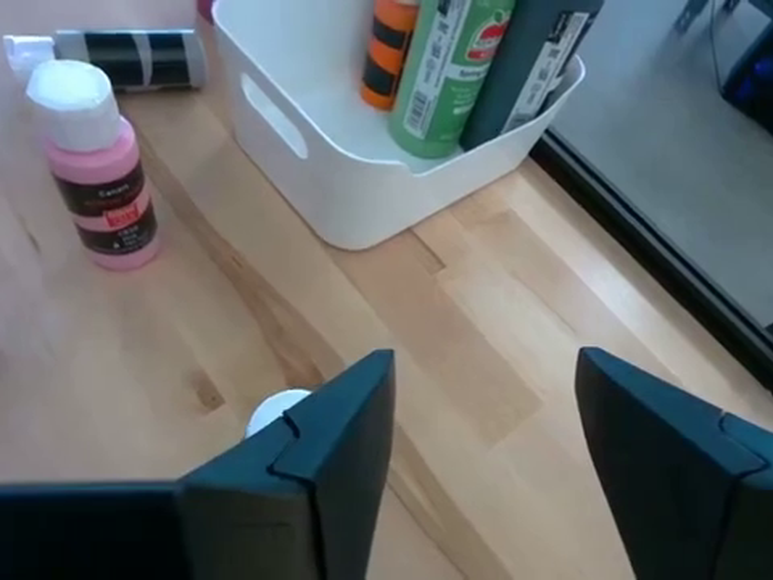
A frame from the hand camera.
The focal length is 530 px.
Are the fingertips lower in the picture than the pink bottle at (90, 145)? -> Yep.
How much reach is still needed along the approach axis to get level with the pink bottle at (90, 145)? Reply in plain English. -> Roughly 4.3 inches.
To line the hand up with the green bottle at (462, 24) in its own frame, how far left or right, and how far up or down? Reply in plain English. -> Go 0.1 inches to the left and 3.5 inches up.
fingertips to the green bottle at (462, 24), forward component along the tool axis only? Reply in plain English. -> Approximately 8.5 inches.
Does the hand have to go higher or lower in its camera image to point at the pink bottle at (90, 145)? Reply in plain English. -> It's up.
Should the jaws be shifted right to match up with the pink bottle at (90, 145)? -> nope
